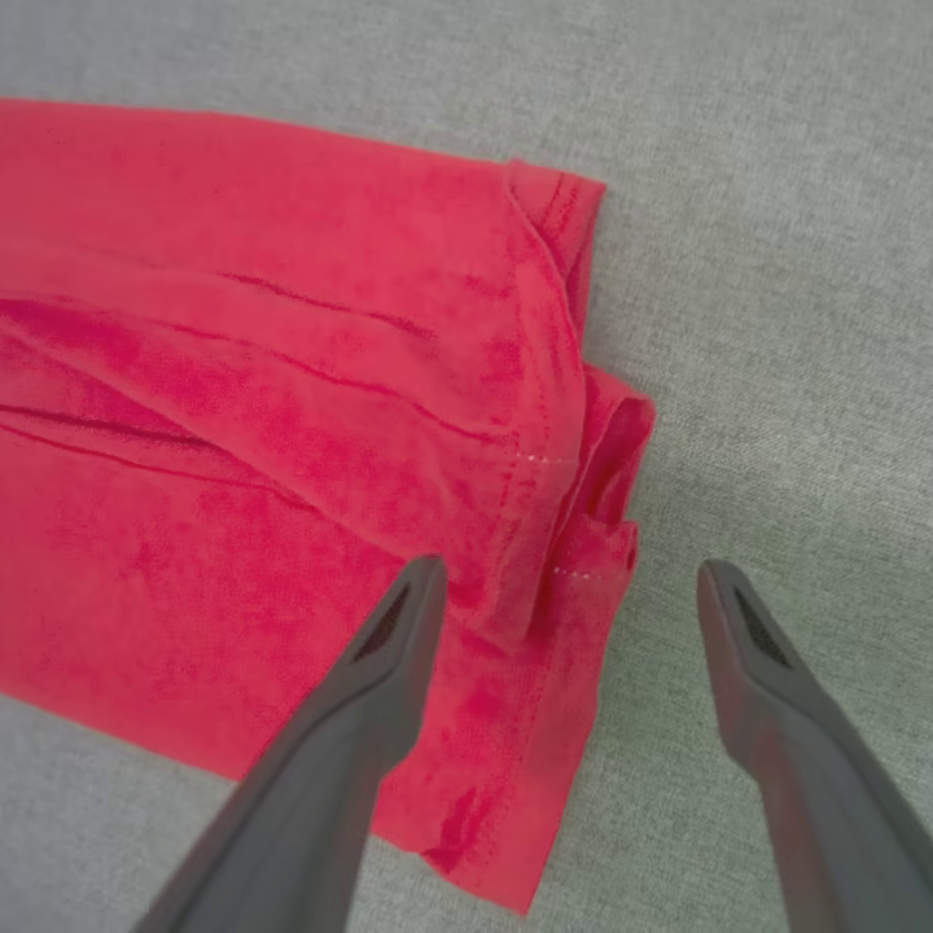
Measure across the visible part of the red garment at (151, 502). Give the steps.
Real span ≈ 16.9 cm
Edges: (113, 734), (216, 115)
Span in the image = √((216 − 113)² + (734 − 115)²) = 628 px
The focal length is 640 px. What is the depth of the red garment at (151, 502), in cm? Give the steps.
Depth = focal length × real span ÷ span in the image = 640 × 16.9 ÷ 628 = 17.2 cm
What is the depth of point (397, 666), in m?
0.082
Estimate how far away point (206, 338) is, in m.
0.162
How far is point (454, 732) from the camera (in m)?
0.149
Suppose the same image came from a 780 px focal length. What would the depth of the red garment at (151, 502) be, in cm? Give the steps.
Depth = focal length × real span ÷ span in the image = 780 × 16.9 ÷ 628 = 21.0 cm
